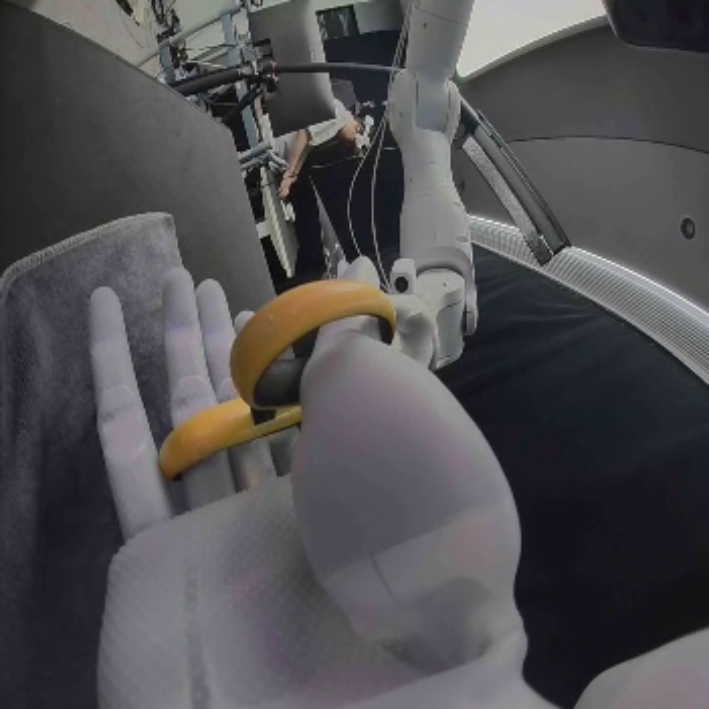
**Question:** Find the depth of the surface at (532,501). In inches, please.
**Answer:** 31.4 in

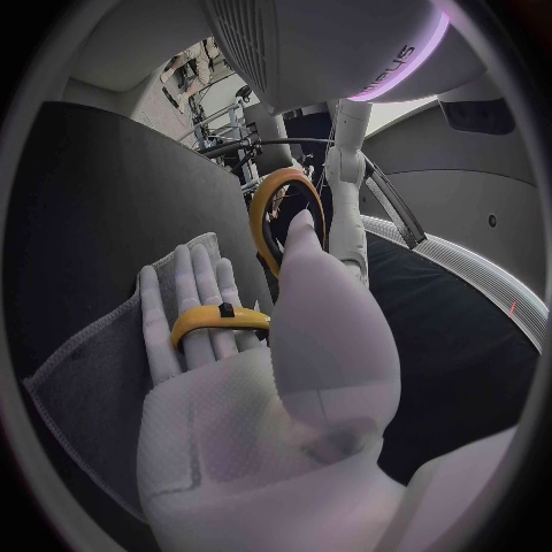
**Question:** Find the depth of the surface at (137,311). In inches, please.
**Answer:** 4.1 in

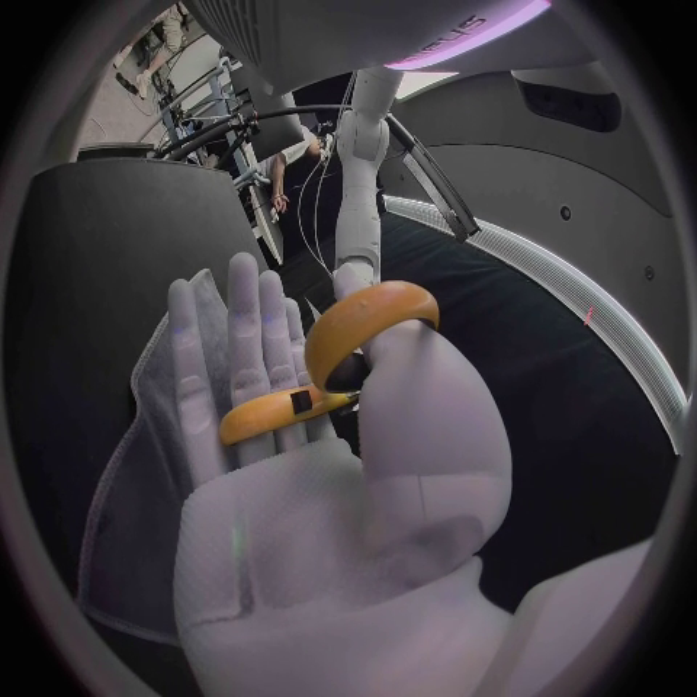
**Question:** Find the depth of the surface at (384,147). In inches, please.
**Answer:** 14.2 in

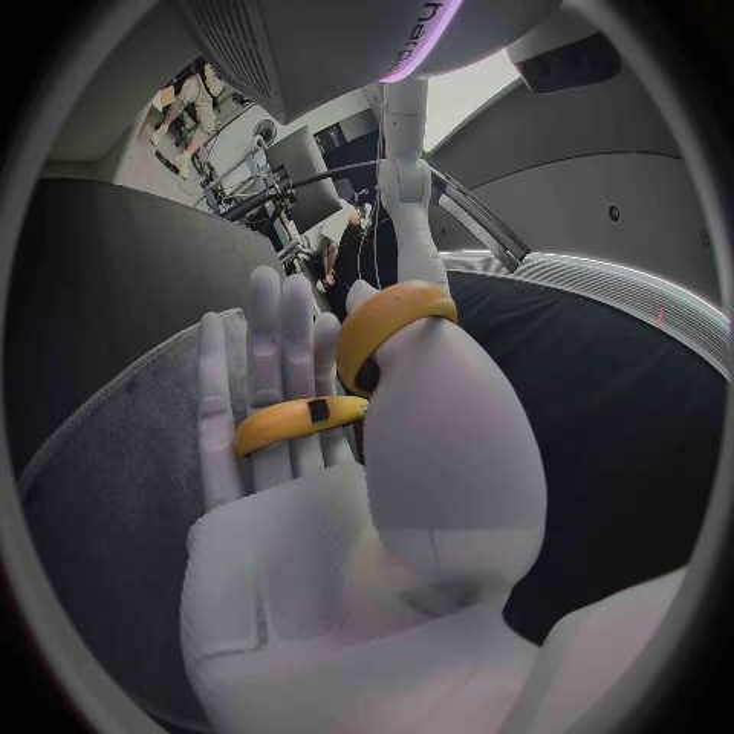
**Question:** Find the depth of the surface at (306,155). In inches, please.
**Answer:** 41.4 in

